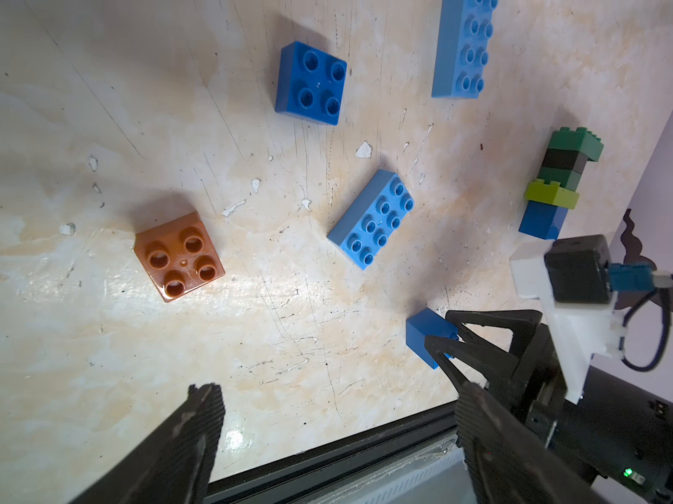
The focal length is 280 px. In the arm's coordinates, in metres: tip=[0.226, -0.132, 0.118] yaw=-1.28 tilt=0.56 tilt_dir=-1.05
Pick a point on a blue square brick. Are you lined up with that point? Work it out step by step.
Blue square brick: at (310, 82)
Where the gripper would land: (248, 273)
Gap right in the image ≈ 0.037 m
Gap up in the image ≈ 0.104 m
Image right, in the arm's axes = (cos(yaw), sin(yaw)) = (cos(-1.28), sin(-1.28)) = (0.287, -0.958)
Image up, in the arm's axes = (-sin(yaw), cos(yaw)) = (0.958, 0.287)
Move = gap right × image right + gap up × image up = 0.037 × (0.287, -0.958) + 0.104 × (0.958, 0.287) = (0.110, -0.006) m
Target = tip + move = (0.226, -0.132) + (0.110, -0.006) = (0.336, -0.138) m
Length of the move = √(0.110² + (-0.006)²) = 0.110 m
Lined up (within 0.02 m)? 0.110 ≥ 0.02, so no
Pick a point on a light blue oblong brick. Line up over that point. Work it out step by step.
Light blue oblong brick: at (372, 218)
Where the gripper would land: (248, 273)
Gap right in the image ≈ 0.083 m
Gap up in the image ≈ 0.027 m
Image right, in the arm's axes = (cos(yaw), sin(yaw)) = (cos(-1.28), sin(-1.28)) = (0.287, -0.958)
Image up, in the arm's axes = (-sin(yaw), cos(yaw)) = (0.958, 0.287)
Move = gap right × image right + gap up × image up = 0.083 × (0.287, -0.958) + 0.027 × (0.958, 0.287) = (0.050, -0.072) m
Target = tip + move = (0.226, -0.132) + (0.050, -0.072) = (0.276, -0.204) m
Length of the move = √(0.050² + (-0.072)²) = 0.088 m
Lined up before the move (within 0.02 m)? 0.088 ≥ 0.02, so no
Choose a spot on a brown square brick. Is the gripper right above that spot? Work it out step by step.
Brown square brick: at (178, 258)
Where the gripper would land: (248, 273)
Gap right in the image ≈ -0.038 m
Gap up in the image ≈ 0.026 m
Image right, in the arm's axes = (cos(yaw), sin(yaw)) = (cos(-1.28), sin(-1.28)) = (0.287, -0.958)
Image up, in the arm's axes = (-sin(yaw), cos(yaw)) = (0.958, 0.287)
Move = gap right × image right + gap up × image up = -0.038 × (0.287, -0.958) + 0.026 × (0.958, 0.287) = (0.014, 0.044) m
Target = tip + move = (0.226, -0.132) + (0.014, 0.044) = (0.240, -0.088) m
Length of the move = √(0.014² + 0.044²) = 0.046 m
Lined up (within 0.02 m)? 0.046 ≥ 0.02, so no
